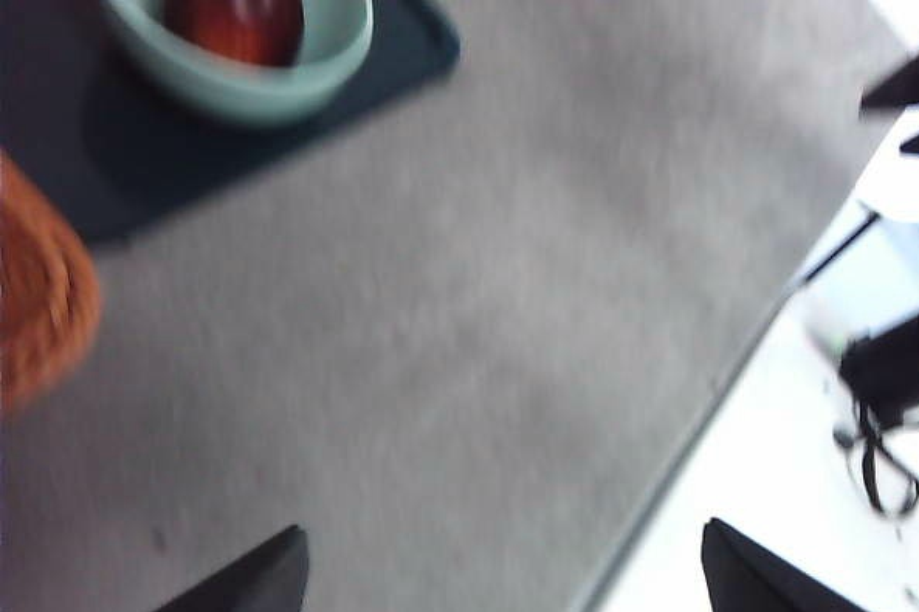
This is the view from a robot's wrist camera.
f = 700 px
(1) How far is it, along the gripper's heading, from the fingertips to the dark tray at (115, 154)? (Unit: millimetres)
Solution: About 224 millimetres.
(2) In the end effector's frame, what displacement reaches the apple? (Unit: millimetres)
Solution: Left: 115 millimetres, then up: 104 millimetres, then forward: 251 millimetres.
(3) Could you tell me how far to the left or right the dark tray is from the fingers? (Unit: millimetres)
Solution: Left: 176 millimetres.
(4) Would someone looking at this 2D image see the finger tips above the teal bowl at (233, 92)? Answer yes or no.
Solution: No.
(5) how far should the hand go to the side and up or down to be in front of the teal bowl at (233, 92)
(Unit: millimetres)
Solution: Left: 124 millimetres, then up: 78 millimetres.
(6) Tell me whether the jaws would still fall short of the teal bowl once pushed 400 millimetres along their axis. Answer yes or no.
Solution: No.
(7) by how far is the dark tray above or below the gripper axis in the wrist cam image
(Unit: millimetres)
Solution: Up: 52 millimetres.
